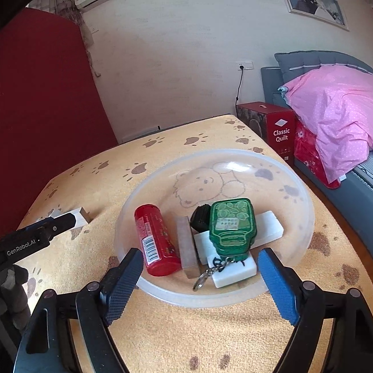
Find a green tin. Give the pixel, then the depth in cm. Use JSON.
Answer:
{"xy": [233, 226], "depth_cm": 14.9}

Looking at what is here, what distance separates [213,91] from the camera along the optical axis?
148.9 cm

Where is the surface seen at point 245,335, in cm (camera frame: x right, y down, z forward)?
(4.5, 11.9, 9.8)

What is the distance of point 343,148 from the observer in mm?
692

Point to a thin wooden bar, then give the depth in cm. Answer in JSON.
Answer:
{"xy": [187, 248], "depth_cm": 15.4}

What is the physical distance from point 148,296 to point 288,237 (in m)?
0.158

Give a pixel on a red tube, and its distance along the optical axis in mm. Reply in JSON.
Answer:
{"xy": [157, 240], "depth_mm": 171}

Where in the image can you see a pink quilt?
(348, 115)

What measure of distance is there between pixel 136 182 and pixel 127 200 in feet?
0.329

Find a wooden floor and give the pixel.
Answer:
(353, 243)

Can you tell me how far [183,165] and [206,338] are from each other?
23.6cm

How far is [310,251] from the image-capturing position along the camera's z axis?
13.7 cm

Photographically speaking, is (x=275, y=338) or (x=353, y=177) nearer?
(x=275, y=338)

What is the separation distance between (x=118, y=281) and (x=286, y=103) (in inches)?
64.04

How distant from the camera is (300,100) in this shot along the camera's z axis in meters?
1.024

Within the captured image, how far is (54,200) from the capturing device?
41.2cm

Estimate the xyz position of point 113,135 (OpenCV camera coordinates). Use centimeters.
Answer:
(-71.8, -49.9, 158.1)

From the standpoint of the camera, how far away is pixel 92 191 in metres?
0.367

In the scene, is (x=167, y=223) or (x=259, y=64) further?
(x=259, y=64)

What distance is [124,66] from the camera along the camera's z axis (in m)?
1.300

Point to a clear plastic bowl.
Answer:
(172, 178)

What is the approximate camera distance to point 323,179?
94.5cm

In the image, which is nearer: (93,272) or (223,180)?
(93,272)
